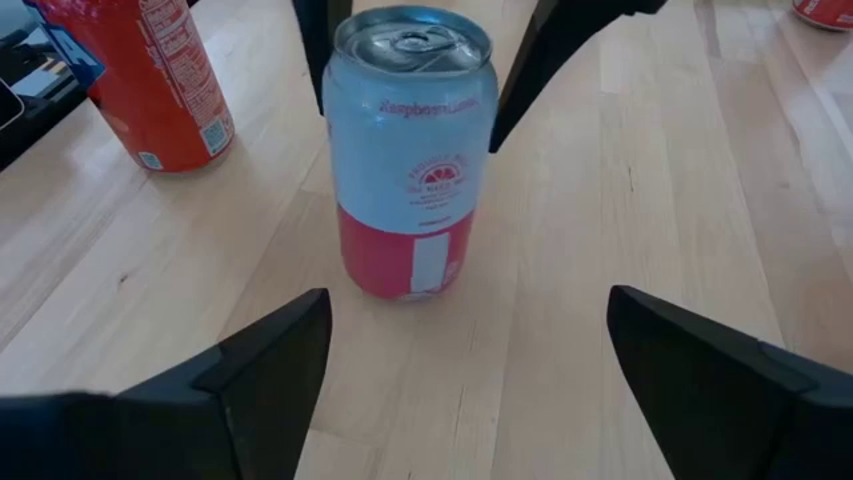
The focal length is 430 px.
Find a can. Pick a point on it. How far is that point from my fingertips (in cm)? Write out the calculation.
Where the fingertips would meet: pixel (464, 313), depth ≈ 10.9 cm
Can: pixel (411, 154), depth ≈ 14.2 cm
Ahead = object depth − fingertip depth = 14.2 − 10.9 = 3.3 cm
Right of the fingertips ≈ -1.4 cm
Down from the fingertips ≈ -4.7 cm
Straight-line distance = √(ahead² + right² + down²) = √(3.3² + (-1.4)² + (-4.7)²) = 5.9 cm
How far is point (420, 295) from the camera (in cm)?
21.4
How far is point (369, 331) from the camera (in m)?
0.215
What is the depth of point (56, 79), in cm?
30.3
